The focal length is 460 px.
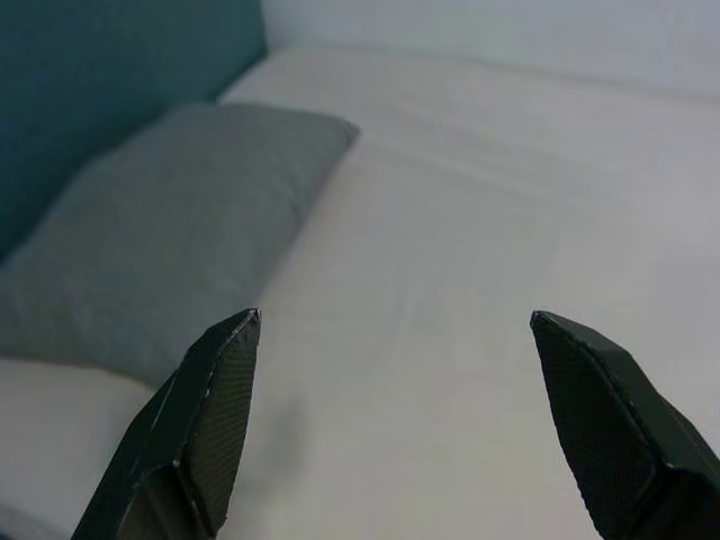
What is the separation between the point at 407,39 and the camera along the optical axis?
835mm

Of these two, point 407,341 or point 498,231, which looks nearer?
point 407,341

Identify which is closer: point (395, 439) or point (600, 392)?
point (600, 392)

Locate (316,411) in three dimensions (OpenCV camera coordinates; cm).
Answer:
(-3.9, 12.7, 41.4)

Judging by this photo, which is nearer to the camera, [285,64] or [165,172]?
[165,172]

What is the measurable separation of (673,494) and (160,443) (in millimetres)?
76

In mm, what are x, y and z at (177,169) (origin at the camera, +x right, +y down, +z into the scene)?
(-182, -99, 462)

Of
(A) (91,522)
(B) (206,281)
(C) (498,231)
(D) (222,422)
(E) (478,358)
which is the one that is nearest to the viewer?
(A) (91,522)

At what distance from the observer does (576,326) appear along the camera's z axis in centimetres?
10.0

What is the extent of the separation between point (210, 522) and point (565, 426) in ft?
0.23

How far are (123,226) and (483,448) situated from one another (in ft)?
1.19

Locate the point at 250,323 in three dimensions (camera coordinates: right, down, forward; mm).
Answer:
(-25, 12, 105)

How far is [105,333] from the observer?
1.209ft

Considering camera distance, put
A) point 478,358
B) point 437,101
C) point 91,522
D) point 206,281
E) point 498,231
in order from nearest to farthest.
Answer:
point 91,522, point 206,281, point 478,358, point 498,231, point 437,101

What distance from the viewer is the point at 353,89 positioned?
2.698 feet

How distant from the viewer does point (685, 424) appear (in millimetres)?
72

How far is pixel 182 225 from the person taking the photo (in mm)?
409

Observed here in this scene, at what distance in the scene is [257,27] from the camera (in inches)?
33.25

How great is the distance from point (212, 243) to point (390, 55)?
0.63m

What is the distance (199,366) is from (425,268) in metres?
0.46

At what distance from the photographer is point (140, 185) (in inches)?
17.41

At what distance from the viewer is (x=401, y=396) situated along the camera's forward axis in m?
0.42

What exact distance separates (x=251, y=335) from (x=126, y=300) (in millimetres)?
310
